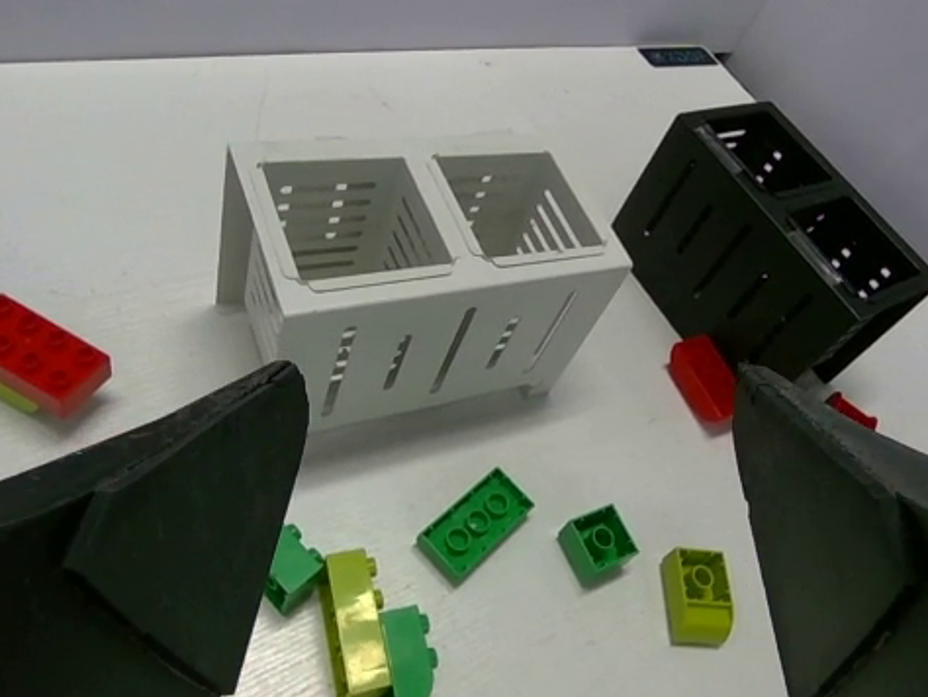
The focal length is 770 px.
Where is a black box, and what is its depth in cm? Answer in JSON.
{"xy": [756, 247], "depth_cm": 50.9}
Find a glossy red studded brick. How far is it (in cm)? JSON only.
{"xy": [6, 341], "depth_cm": 36.4}
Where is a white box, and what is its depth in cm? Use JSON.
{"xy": [421, 273], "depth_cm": 36.0}
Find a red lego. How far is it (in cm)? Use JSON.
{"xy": [703, 376], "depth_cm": 53.7}
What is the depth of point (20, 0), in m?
0.493
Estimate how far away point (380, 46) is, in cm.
67.3
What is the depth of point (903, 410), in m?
0.629
